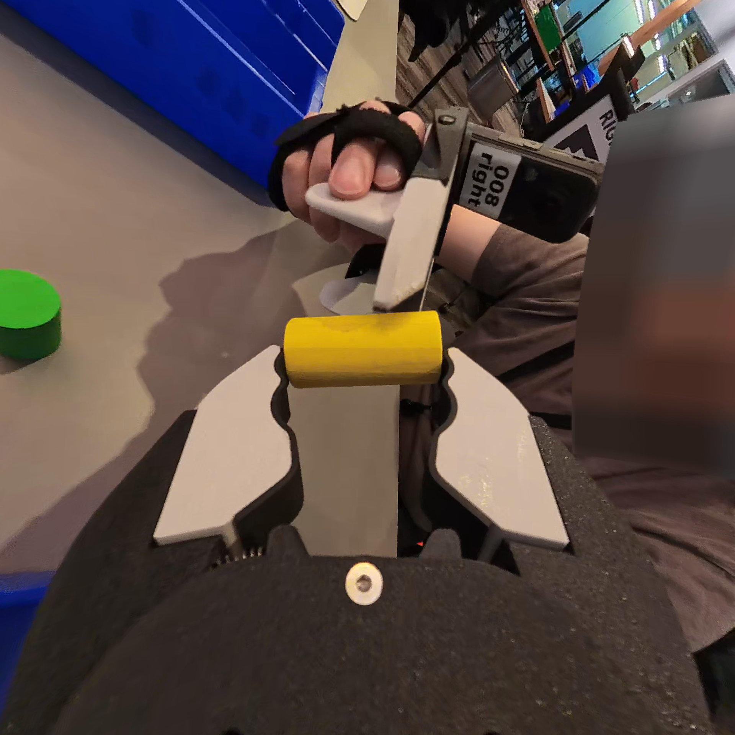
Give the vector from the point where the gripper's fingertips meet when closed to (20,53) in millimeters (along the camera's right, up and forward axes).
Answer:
(-254, 222, 82)

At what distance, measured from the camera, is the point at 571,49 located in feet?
13.77

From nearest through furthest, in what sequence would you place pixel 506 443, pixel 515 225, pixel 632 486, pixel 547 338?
pixel 506 443, pixel 515 225, pixel 632 486, pixel 547 338

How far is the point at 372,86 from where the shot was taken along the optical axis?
1.926ft

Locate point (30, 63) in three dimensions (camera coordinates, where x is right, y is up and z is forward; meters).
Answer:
(-0.250, 0.225, 0.229)

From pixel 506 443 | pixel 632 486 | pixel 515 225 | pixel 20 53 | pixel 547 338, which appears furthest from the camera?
pixel 547 338

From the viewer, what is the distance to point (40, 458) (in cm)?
18.5

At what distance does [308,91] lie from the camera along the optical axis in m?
0.41

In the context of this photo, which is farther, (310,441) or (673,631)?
(310,441)

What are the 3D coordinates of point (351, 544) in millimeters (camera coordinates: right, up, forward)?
(-16, -182, 317)

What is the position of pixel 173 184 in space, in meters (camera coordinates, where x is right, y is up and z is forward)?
(-0.176, 0.166, 0.281)

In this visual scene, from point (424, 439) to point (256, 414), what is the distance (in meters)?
0.43

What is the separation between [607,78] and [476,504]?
2.928ft

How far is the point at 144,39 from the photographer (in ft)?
0.77

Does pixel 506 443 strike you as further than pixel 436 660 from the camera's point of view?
Yes

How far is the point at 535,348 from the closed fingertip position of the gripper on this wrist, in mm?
342

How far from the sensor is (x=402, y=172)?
137 mm

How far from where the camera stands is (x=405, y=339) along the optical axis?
0.380 feet

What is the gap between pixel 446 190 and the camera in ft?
0.40

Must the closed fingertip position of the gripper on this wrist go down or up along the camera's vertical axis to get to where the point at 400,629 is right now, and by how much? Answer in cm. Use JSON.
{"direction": "down", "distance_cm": 4.6}

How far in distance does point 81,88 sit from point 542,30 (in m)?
4.81

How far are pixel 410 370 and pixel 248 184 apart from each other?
1.086 ft

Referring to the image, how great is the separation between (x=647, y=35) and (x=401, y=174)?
22.428 ft

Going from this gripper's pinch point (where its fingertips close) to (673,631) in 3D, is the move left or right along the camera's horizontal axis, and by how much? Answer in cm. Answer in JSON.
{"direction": "right", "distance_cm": 4.9}

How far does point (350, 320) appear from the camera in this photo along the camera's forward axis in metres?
0.12

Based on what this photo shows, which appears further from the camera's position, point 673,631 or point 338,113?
point 338,113

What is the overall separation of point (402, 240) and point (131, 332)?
22.6 cm
